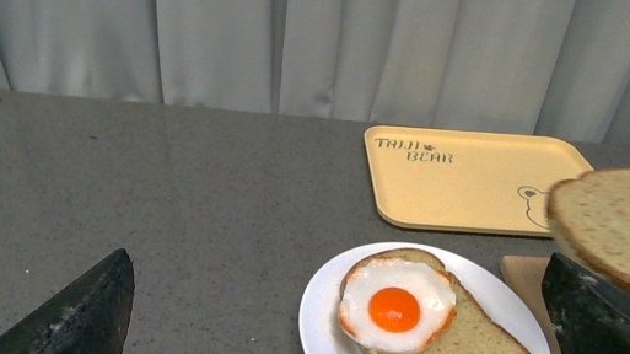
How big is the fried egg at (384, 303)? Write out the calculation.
Real span ≈ 8.6 cm
Endpoints: (342, 295), (453, 316)
Span in the image = √((453 − 342)² + (316 − 295)²) = 113 px
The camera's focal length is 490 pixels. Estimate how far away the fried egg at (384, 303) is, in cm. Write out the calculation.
Depth = focal length × real span / span in the image = 490 × 8.6 / 113 = 37.3 cm
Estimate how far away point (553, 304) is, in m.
0.095
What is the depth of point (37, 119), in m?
0.721
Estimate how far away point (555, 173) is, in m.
0.666
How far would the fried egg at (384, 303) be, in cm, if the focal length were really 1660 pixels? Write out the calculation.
Depth = focal length × real span / span in the image = 1660 × 8.6 / 113 = 126.3 cm
